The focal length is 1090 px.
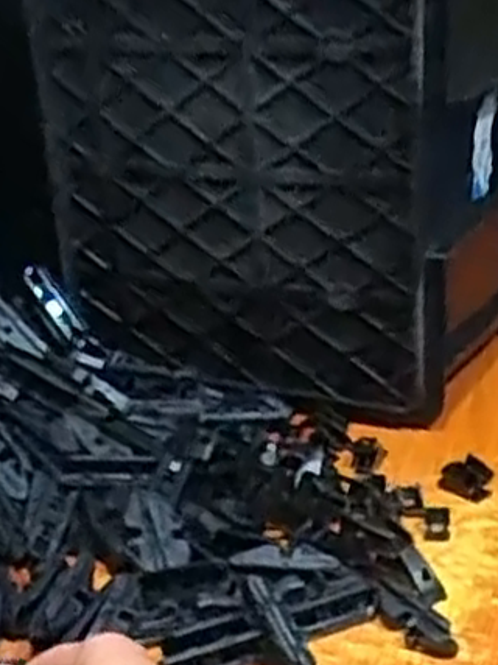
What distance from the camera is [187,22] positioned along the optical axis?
90.6 centimetres

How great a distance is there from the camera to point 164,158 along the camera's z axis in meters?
0.936

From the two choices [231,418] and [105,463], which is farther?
[231,418]

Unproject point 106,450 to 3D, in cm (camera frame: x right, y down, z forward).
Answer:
(-10.6, 8.9, 81.8)

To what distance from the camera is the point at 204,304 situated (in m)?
0.971

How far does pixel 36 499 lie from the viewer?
2.551 feet

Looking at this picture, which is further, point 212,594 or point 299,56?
point 299,56

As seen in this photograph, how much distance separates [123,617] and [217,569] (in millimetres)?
68

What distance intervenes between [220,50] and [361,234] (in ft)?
0.594

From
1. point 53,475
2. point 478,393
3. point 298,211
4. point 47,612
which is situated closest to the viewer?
point 47,612

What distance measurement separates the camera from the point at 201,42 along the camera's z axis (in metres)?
0.901

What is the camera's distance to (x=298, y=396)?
3.113 ft

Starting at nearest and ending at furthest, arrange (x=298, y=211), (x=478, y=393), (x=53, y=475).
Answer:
(x=53, y=475), (x=298, y=211), (x=478, y=393)

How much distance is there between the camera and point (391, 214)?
34.62 inches

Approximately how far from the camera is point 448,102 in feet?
2.970

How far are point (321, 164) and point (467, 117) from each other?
146 millimetres

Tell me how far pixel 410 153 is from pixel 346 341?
16.0cm

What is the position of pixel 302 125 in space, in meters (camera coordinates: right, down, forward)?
(0.043, -0.159, 0.876)

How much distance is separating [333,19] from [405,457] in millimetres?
334

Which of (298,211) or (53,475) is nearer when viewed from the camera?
(53,475)

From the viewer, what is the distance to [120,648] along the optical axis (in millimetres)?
481

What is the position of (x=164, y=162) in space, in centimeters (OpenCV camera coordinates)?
(-6.9, -13.8, 93.7)

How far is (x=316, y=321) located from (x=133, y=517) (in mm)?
268
